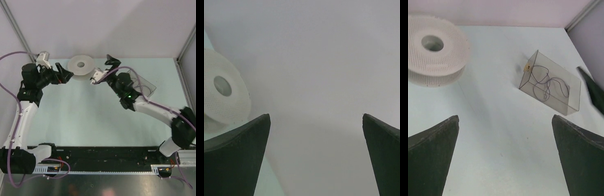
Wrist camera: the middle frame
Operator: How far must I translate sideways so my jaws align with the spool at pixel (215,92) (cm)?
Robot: The TCP must translate sideways to align with the spool at pixel (215,92), by 22.7cm left.
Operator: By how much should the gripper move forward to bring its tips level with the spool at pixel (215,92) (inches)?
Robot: The axial distance from the jaws to the spool at pixel (215,92) is 6.1in.
